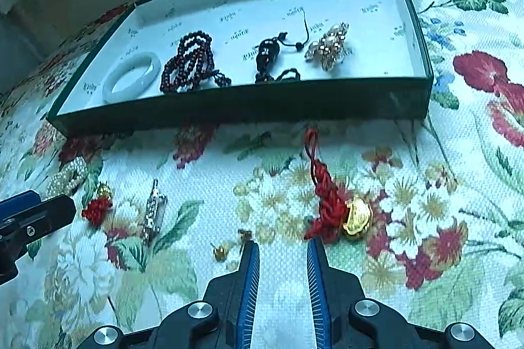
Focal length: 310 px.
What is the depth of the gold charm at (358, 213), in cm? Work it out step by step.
True span ≈ 2.1 cm
Opposite edges: (354, 238), (361, 198)
Span in the image = sqrt((361 - 354)^2 + (238 - 198)^2) = 41 px
Depth = focal length * true span / span in the image = 310 * 2.1 / 41 = 15.9 cm
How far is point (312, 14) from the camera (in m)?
0.269
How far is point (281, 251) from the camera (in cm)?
15.8
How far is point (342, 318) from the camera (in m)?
0.078
